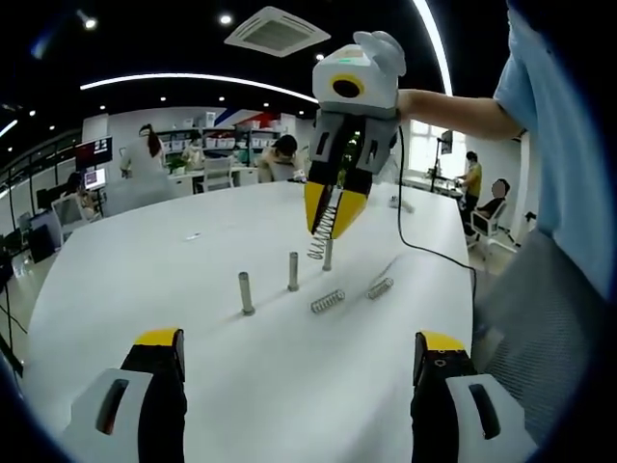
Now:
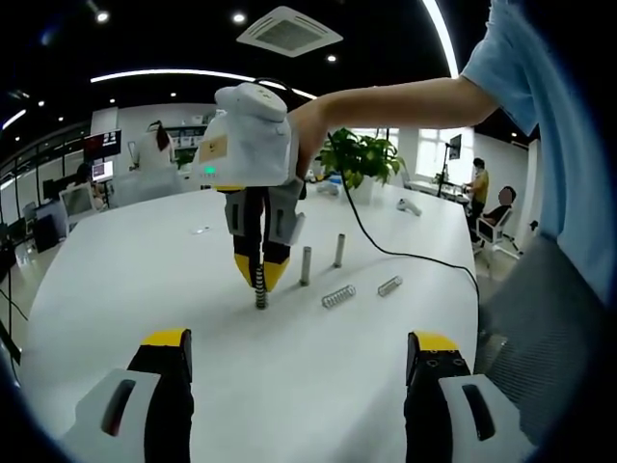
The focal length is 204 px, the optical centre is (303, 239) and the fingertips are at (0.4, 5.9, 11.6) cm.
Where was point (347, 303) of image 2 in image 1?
[336, 307]
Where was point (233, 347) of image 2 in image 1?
[225, 352]
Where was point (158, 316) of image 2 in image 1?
[153, 323]
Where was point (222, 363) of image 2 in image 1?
[215, 366]
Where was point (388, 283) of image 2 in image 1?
[379, 285]
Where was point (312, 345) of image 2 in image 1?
[302, 351]
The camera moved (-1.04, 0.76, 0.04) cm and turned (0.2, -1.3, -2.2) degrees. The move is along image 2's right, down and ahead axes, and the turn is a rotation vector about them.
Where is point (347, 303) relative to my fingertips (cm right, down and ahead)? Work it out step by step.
Match in image 1: (336, 307)
Lens distortion: small
Corrected for the turn = (336, 307) rotated by (-0.2, 1.3, 2.2) degrees = (338, 309)
Shift in x = 338 - 347 = -9 px, too small to triangulate
Depth by eye: about 25.8 cm
Right of the camera: about 5.8 cm
Down from the camera: about 8.5 cm
From the fingertips = (right, down, depth) - fingertips = (5.8, 8.5, 25.8) - (0.4, 5.9, 11.6) = (5.4, 2.6, 14.2) cm
Between the fingers? no
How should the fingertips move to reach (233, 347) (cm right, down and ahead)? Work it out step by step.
Match in image 1: (225, 352)
Lens distortion: too large to triangulate
Depth by eye: about 17.9 cm
Right of the camera: about -7.1 cm
Down from the camera: about 11.0 cm
From the fingertips = (right, down, depth) - fingertips = (-7.1, 11.0, 17.9) - (0.4, 5.9, 11.6) = (-7.5, 5.1, 6.3) cm
Between the fingers? no
